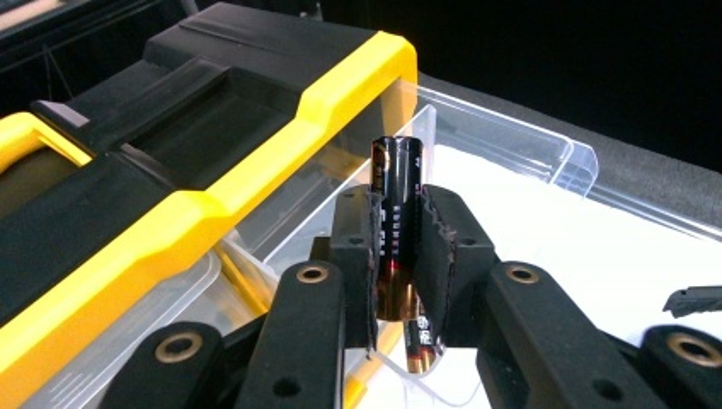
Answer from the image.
How far away from the viewer does the surface at (573,23) sit in centimeters? Format: JSON
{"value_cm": 101.8}
If I drew a straight line from the surface at (699,305) to the surface at (104,99), how long would it be in centimeters? Format: JSON
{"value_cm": 41.9}
In this photo, does the surface at (699,305) lie less than 20 cm from the point the shot was taken from? Format: JSON
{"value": false}
distance from camera to the surface at (74,218) in centimeters? Format: JSON
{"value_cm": 12.9}
Range to the surface at (562,123) in centimeters? Format: JSON
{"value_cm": 126.8}
How far away from the viewer does the surface at (653,65) sit in centimeters? Format: JSON
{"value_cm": 97.1}
